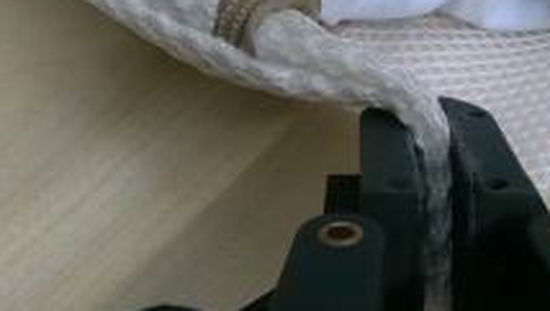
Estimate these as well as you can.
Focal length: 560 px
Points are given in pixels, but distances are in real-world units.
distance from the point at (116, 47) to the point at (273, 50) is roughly 62 mm
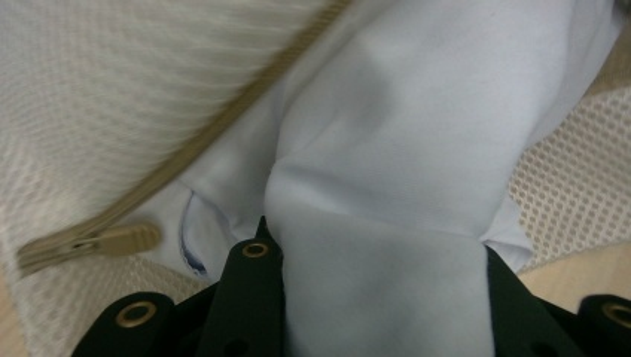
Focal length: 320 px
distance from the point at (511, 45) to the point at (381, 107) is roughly 33 mm
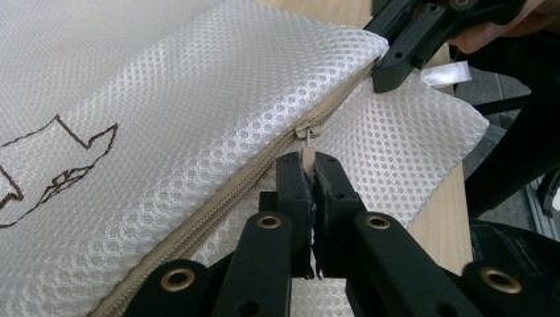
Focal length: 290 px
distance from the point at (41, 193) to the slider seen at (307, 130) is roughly 121 mm
